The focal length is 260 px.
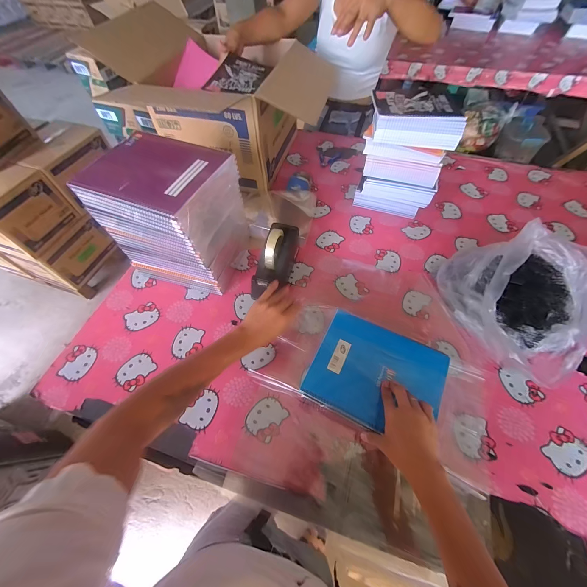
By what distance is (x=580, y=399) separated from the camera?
552 millimetres

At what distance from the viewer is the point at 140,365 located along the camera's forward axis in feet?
1.989

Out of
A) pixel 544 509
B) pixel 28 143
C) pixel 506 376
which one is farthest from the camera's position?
pixel 28 143

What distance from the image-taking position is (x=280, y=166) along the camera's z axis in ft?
3.275

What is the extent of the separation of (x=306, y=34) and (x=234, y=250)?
0.972m

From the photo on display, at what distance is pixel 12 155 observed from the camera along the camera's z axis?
142.0cm

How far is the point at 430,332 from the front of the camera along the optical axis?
63.9cm

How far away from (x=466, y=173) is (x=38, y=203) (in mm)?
2016

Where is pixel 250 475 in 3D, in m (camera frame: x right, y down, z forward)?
(-0.082, 0.345, 0.492)

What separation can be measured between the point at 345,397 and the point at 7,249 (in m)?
2.085

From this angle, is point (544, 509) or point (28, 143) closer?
point (544, 509)

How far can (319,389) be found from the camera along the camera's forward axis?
1.684ft

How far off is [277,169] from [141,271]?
23.73 inches

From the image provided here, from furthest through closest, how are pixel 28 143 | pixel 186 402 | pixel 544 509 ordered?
1. pixel 28 143
2. pixel 544 509
3. pixel 186 402

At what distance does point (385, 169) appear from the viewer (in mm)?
747

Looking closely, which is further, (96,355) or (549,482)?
(96,355)

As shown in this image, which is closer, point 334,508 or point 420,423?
point 420,423

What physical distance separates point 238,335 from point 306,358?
20.5 cm

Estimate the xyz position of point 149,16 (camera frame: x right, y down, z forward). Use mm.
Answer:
(-444, -856, 805)

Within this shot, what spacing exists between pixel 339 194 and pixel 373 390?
673 millimetres

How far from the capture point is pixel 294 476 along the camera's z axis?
50.0 centimetres

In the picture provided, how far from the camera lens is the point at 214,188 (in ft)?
1.730

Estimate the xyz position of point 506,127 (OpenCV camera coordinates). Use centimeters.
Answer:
(152.7, -119.3, 186.4)
